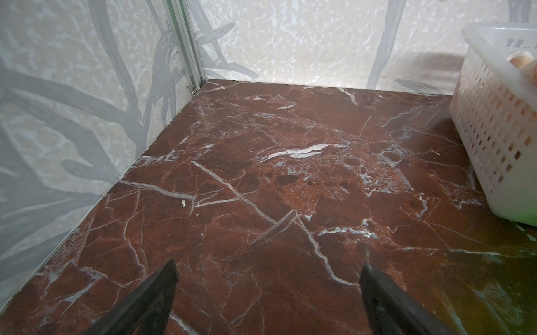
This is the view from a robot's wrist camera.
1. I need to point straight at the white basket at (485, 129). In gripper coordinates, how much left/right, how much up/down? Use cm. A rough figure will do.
24 centimeters right, 3 centimeters up
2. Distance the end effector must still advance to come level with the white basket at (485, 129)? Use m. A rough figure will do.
around 0.14 meters
